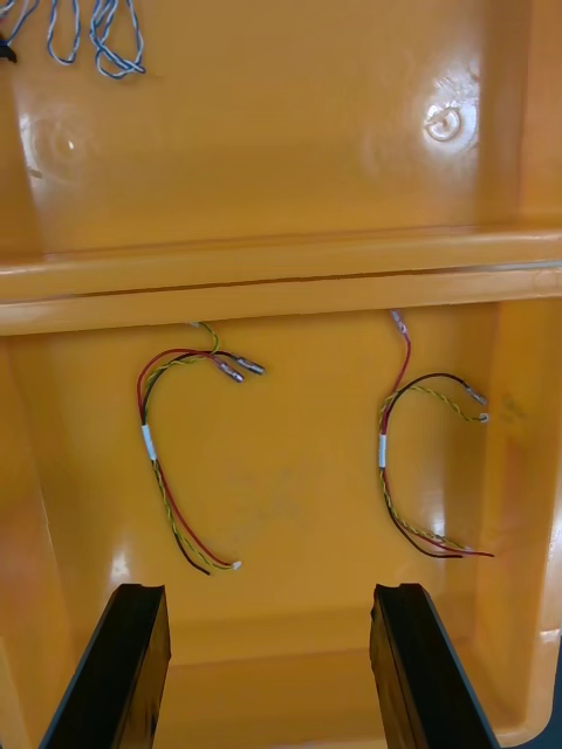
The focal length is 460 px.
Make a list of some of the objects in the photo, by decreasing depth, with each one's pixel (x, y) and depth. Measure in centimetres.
1. red black yellow wire: [449, 548]; 33.1 cm
2. red black yellow wire: [194, 550]; 31.3 cm
3. yellow plastic bin: [286, 176]; 25.9 cm
4. blue white cable: [102, 41]; 23.5 cm
5. blue white cable: [53, 16]; 23.0 cm

